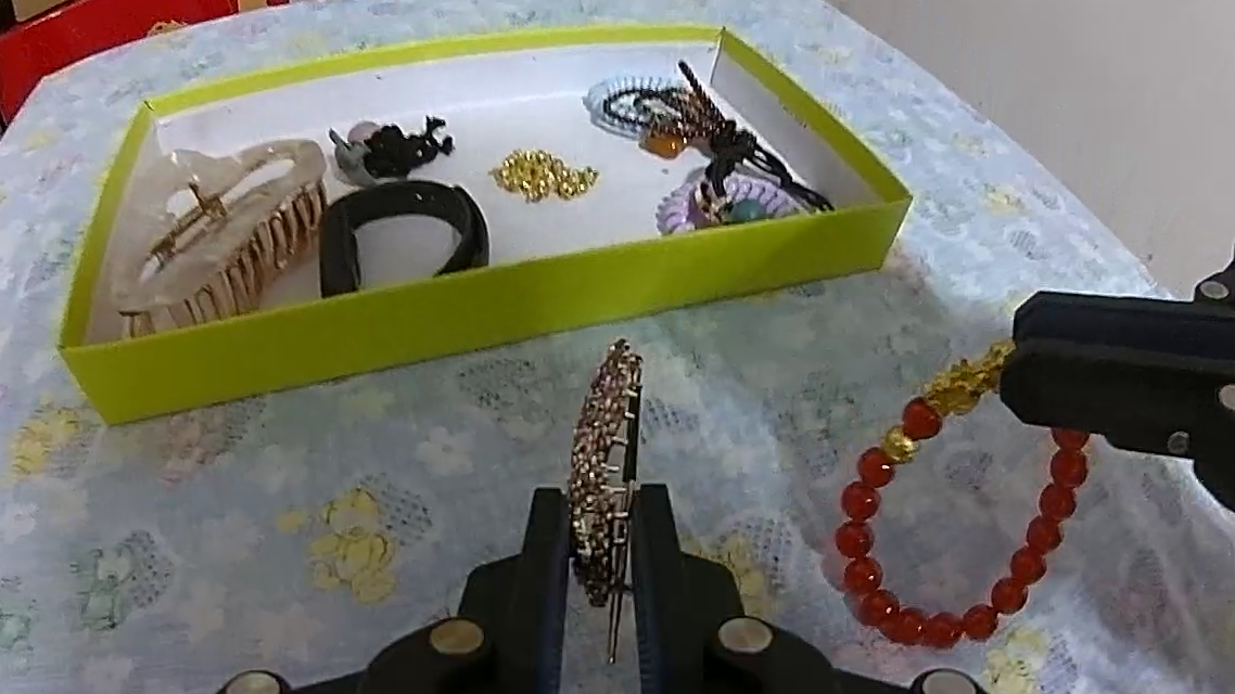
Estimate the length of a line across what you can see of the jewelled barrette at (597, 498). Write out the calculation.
Physical size ≈ 1.2 cm
Edge pixels: (566, 496), (632, 501)
Size in the image = √((632 - 566)² + (501 - 496)²) = 66 px
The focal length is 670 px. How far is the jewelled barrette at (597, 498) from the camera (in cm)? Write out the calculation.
Distance = focal length × physical size / size in the image = 670 × 1.2 / 66 = 12.2 cm
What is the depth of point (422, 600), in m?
0.14
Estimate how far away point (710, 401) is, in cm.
18.9
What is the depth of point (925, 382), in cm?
20.1
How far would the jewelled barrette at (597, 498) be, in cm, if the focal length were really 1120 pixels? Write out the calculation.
Distance = focal length × physical size / size in the image = 1120 × 1.2 / 66 = 20.4 cm
